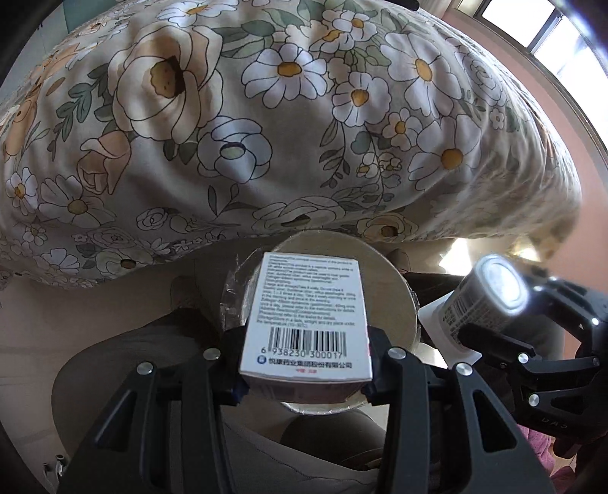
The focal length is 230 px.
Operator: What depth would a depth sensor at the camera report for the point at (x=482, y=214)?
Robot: I'd estimate 11.5 in.
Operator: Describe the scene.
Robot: A black gripper holds a small white box with printed text and a barcode above a round container, beside a bed with a floral cover. Another black gripper on the right holds a white bottle. There is a pinkish wall and a bright window at the upper right.
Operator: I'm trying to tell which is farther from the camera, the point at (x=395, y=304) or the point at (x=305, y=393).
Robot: I'd go with the point at (x=395, y=304).
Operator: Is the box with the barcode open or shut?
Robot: The box with the barcode looks shut.
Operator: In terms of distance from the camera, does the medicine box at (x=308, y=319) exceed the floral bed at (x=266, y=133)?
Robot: No.
